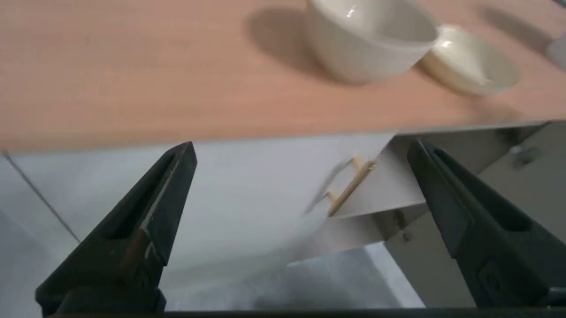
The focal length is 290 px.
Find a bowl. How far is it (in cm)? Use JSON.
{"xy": [366, 52], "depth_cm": 26.8}
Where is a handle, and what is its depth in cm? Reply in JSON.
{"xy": [364, 168], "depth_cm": 38.0}
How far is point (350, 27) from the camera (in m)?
0.258
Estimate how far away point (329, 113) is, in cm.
29.4
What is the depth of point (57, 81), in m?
0.225
